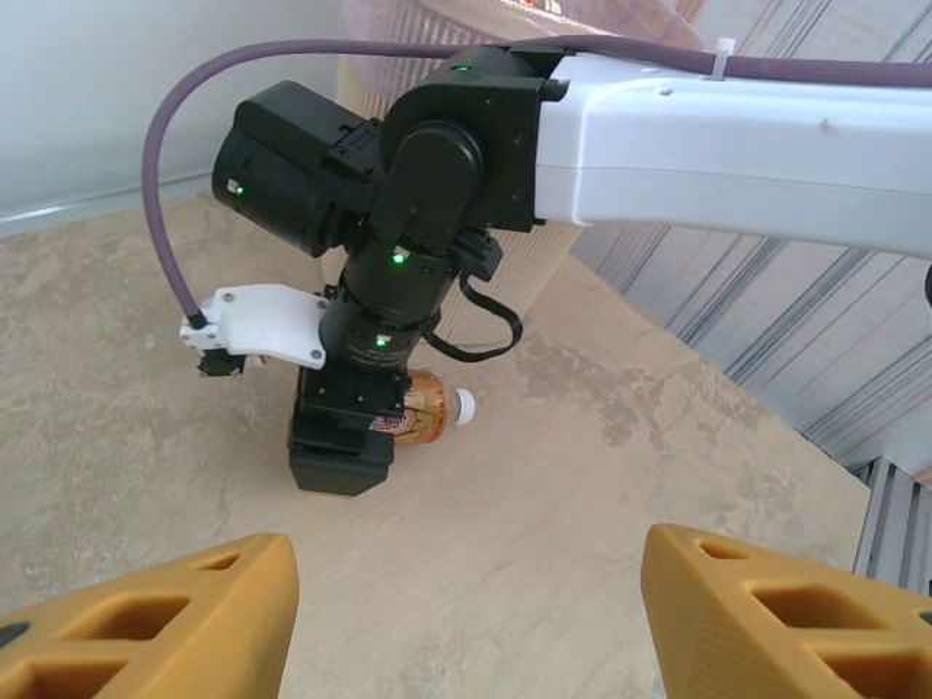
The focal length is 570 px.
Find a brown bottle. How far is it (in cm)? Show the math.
Pixel: (434, 407)
Edge pixels: (408, 445), (444, 385)
Span in the image = sqrt((444 - 408)^2 + (445 - 385)^2) = 70 px
True span: about 5.2 cm
Depth = focal length * true span / span in the image = 570 * 5.2 / 70 = 42.3 cm
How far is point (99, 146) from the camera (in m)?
0.575
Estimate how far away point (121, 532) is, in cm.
34.5
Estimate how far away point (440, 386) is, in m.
0.436
